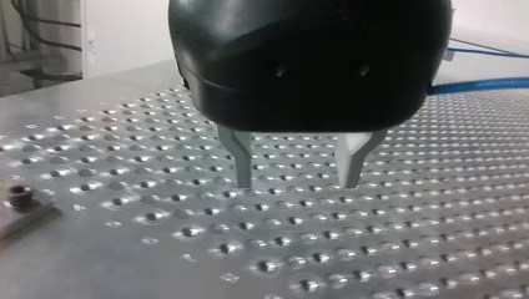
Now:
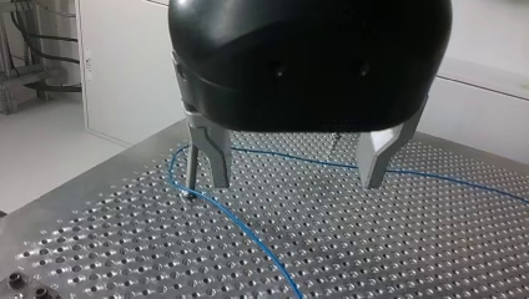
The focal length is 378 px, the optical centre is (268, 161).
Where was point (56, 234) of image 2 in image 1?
[54, 131]
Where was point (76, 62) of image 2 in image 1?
[78, 50]
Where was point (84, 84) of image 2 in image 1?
[85, 68]
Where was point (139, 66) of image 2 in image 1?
[146, 47]
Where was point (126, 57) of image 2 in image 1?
[133, 37]
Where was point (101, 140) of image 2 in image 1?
hidden
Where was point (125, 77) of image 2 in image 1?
[131, 60]
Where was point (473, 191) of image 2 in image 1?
out of view
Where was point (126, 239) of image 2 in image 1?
[167, 146]
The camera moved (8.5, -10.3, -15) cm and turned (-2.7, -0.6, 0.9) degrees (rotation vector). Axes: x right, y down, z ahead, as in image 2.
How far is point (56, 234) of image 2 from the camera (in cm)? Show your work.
Same point in image 1: (54, 131)
Lens distortion: small
Corrected for the turn = (54, 131) rotated by (2.7, 0.6, -0.9) degrees = (58, 117)
Disparity in y = 117 − 234 = -117 px
Pixels from centre = 117 − 161 = -44 px
Depth = (focal length × move down − pixels from centre × move ahead) / disparity = (378 × (-10.3) − (-44) × (-15)) / (-117) = (-3893.4 − 660) / (-117) = -4553.4 / (-117) = 38.9 cm
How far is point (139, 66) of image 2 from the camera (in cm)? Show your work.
Same point in image 1: (146, 47)
Lens distortion: small
Corrected for the turn = (146, 47) rotated by (2.7, 0.6, -0.9) degrees = (147, 30)
Disparity in y = 30 − 66 = -36 px
Pixels from centre = 30 − 161 = -131 px
Depth = (focal length × move down − pixels from centre × move ahead) / disparity = (378 × (-10.3) − (-131) × (-15)) / (-36) = (-3893.4 − 1965) / (-36) = -5858.4 / (-36) = 162.7 cm
